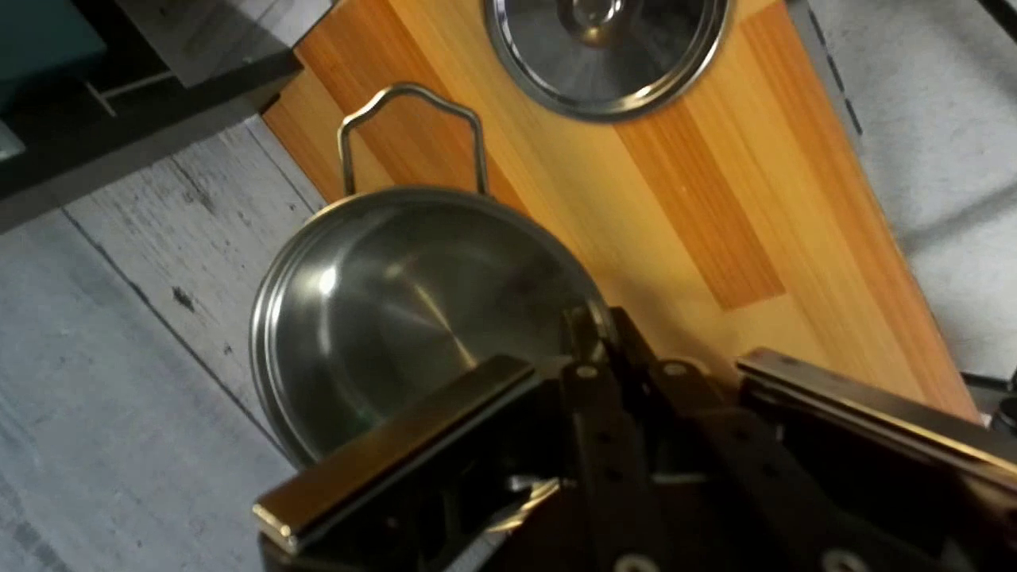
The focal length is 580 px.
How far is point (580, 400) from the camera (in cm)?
12.0
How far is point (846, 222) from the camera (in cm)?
23.8
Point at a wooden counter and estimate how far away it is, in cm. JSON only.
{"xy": [573, 170], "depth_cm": 27.2}
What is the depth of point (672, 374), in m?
0.130
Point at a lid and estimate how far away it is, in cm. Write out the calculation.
Location: (603, 59)
Edges: (500, 61), (709, 61)
Apparent span = 709 - 500 = 209 px
Real span ~ 8.7 cm
Distance = focal length * real span / apparent span = 580 * 8.7 / 209 = 24.1 cm
